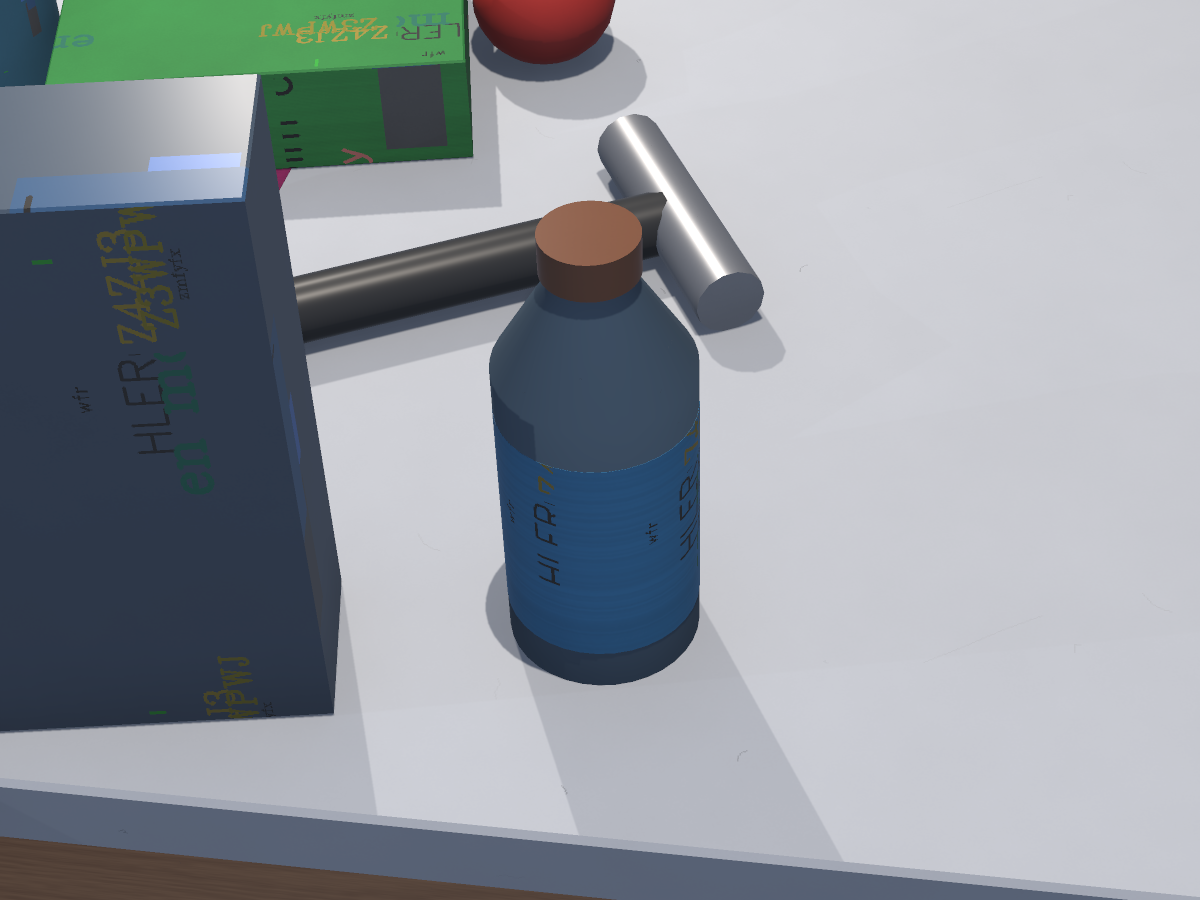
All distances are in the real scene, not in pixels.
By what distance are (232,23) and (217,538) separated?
33.7 centimetres

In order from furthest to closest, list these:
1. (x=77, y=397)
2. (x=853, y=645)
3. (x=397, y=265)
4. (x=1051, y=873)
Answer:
(x=397, y=265), (x=853, y=645), (x=1051, y=873), (x=77, y=397)

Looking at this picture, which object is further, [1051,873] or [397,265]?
[397,265]

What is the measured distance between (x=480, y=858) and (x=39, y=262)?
22.7 cm

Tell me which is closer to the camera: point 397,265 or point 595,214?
point 595,214

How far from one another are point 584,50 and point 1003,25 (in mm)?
187

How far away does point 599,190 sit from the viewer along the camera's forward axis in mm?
894

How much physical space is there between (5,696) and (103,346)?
0.149 meters

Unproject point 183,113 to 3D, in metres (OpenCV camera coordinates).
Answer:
(-0.111, -0.089, 0.587)

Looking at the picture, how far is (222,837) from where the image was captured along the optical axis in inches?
26.82

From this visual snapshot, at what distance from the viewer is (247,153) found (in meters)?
0.572

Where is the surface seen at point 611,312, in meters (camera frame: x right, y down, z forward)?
(0.003, -0.039, 0.619)

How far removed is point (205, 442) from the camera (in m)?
0.613

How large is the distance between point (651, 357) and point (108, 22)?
38.6 cm

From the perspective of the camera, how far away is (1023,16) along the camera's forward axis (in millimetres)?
979

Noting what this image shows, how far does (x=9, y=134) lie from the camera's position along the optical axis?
582 millimetres

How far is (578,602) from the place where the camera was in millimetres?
675

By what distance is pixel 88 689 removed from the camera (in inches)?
26.81

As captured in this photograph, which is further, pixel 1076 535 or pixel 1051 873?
pixel 1076 535

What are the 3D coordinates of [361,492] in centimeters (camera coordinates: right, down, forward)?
(-8.3, 1.5, 76.8)

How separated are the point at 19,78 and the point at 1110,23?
47.1 centimetres

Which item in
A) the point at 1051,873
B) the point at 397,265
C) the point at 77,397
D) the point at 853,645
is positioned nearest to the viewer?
the point at 77,397

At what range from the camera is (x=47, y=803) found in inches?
26.87
